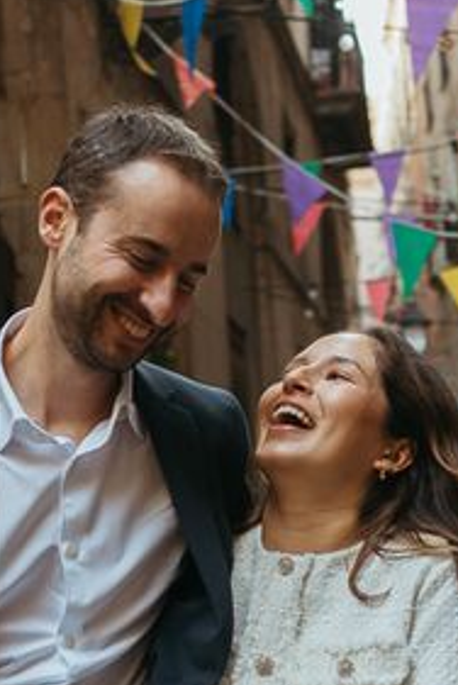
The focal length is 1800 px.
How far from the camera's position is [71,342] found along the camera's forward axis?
252 centimetres

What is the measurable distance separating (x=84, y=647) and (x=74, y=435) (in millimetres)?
309

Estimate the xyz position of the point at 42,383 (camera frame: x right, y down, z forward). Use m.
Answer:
(-0.27, 0.06, 2.58)

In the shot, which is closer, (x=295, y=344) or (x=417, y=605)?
(x=417, y=605)

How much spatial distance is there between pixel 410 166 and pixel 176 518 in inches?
2349

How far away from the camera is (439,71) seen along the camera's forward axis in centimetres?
4912

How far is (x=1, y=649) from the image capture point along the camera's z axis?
7.98 ft

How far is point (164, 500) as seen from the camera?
2.61 metres

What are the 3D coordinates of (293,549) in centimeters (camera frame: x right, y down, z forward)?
(9, 30, 259)

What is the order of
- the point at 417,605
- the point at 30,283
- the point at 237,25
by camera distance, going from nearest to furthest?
the point at 417,605
the point at 30,283
the point at 237,25

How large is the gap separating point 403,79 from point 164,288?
6164 centimetres

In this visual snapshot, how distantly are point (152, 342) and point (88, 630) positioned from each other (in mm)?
405

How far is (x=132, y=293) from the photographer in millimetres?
2465

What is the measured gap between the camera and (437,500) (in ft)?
8.51

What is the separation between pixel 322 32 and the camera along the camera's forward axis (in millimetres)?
23108

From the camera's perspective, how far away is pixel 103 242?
248cm

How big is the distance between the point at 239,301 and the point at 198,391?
517 inches

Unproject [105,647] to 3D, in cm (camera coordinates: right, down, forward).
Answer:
(-17, 42, 246)

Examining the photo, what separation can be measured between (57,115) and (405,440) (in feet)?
20.1

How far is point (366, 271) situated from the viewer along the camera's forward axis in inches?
2870

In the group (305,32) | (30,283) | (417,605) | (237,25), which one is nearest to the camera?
(417,605)

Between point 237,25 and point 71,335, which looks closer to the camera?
point 71,335
